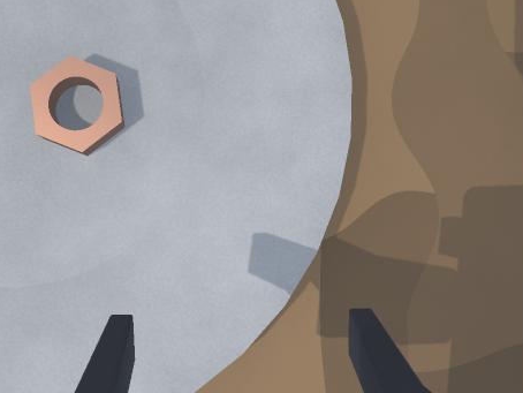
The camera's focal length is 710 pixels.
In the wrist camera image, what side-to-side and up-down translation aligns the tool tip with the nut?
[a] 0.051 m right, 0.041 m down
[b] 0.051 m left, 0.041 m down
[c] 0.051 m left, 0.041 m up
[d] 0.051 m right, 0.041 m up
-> [c] 0.051 m left, 0.041 m up
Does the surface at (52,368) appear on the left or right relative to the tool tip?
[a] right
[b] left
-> [b] left
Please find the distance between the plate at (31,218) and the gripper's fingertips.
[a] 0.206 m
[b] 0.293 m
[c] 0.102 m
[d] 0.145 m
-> [c] 0.102 m
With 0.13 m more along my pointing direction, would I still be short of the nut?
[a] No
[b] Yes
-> [a] No
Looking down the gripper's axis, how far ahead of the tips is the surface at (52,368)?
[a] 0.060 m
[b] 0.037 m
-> [a] 0.060 m
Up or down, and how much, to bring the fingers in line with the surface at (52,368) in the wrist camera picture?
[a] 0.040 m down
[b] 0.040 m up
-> [a] 0.040 m down
